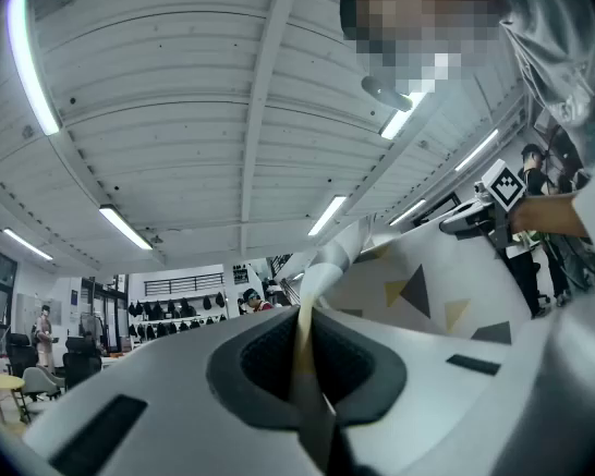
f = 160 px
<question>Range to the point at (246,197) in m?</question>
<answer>2.07</answer>
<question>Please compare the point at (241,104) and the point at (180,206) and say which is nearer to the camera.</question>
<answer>point at (241,104)</answer>
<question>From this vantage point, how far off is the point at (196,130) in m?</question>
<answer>1.22</answer>
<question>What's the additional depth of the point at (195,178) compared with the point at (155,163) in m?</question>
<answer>0.39</answer>
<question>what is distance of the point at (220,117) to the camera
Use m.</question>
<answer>1.19</answer>
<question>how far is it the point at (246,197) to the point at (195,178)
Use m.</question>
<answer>0.68</answer>
